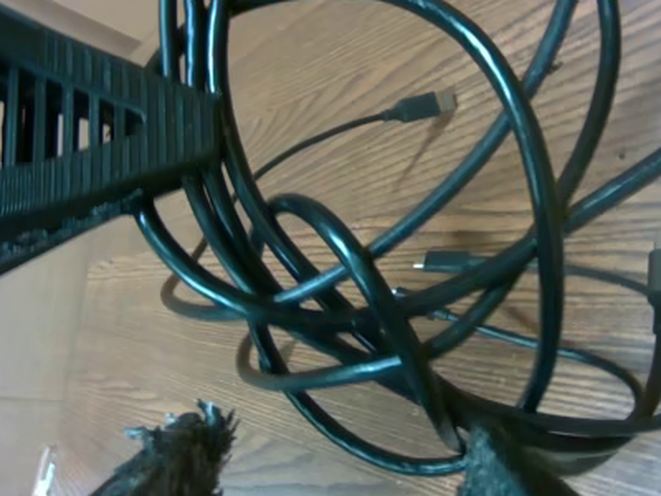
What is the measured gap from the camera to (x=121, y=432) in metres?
0.661

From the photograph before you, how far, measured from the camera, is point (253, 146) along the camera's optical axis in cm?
53.0

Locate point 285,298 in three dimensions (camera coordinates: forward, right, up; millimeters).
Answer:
(119, -10, -11)

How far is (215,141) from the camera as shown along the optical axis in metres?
0.115

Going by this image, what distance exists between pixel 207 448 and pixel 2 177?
6.0 centimetres

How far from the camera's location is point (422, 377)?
0.109 m

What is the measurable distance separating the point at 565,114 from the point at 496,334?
0.119m

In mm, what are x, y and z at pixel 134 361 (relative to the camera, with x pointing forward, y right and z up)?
(670, -241, -140)

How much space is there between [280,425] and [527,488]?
0.366 m

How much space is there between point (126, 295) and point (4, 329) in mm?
252

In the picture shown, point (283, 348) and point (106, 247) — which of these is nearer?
point (283, 348)

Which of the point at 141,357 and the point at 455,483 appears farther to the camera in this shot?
the point at 141,357

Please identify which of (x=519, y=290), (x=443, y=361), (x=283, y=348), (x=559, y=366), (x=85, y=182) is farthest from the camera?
(x=283, y=348)

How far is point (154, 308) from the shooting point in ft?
2.130

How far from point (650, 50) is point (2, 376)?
36.16 inches

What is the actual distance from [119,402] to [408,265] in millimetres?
503

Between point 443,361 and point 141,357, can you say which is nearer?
point 443,361

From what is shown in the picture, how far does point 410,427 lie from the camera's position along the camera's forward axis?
1.025 feet

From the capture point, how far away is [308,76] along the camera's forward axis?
0.473 metres

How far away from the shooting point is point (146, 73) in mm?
112

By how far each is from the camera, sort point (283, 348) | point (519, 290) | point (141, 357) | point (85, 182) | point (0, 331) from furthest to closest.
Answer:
point (0, 331)
point (141, 357)
point (283, 348)
point (519, 290)
point (85, 182)

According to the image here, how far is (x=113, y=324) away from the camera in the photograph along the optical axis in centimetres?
75.8

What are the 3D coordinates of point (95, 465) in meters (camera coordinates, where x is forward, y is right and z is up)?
(0.711, -0.308, -0.285)
